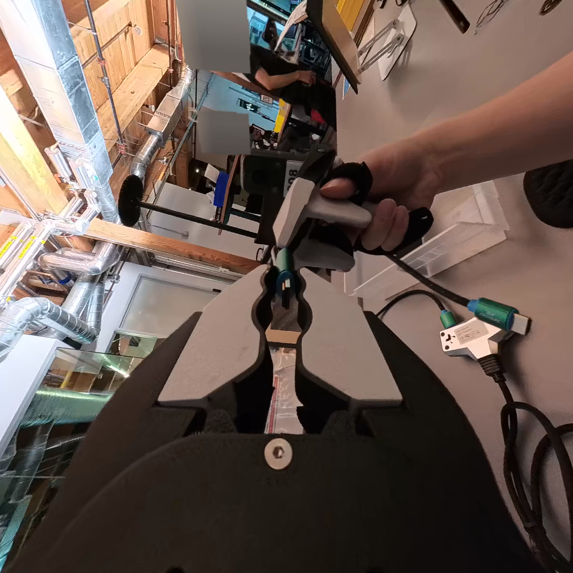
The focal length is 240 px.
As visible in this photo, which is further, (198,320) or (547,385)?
(547,385)

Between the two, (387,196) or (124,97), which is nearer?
(387,196)

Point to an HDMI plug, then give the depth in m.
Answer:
(285, 286), 0.118 m

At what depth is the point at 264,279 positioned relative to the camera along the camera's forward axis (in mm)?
114

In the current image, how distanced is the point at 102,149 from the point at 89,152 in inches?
8.79

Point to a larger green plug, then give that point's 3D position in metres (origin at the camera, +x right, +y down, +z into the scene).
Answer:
(493,313), at (0.276, 0.036, 0.321)

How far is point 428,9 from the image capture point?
29.74 inches

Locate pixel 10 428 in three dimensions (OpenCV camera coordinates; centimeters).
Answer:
(-222.7, 114.8, 194.0)

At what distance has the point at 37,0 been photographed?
1.523 metres

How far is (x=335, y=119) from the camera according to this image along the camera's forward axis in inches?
105.93

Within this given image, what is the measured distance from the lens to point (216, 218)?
2.712m

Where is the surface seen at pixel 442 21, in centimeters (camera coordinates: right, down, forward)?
(43.4, -73.7, 67.0)

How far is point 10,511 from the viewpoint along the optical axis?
273.2cm

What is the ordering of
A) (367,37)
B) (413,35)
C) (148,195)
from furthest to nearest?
1. (148,195)
2. (367,37)
3. (413,35)

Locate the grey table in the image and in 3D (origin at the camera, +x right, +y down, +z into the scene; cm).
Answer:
(542, 356), at (30.3, 8.3, 28.4)

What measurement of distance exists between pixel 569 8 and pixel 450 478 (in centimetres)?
65.4

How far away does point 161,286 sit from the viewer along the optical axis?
415.5 centimetres

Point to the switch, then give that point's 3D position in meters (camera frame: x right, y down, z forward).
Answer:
[468,337], at (0.262, 0.074, 0.346)

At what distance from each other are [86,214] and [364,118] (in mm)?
2954

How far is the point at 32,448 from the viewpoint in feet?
9.902

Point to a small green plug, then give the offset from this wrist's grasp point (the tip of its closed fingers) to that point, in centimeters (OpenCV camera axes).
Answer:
(448, 319), offset (26.0, 6.2, 24.2)

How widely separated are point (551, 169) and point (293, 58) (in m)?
4.996
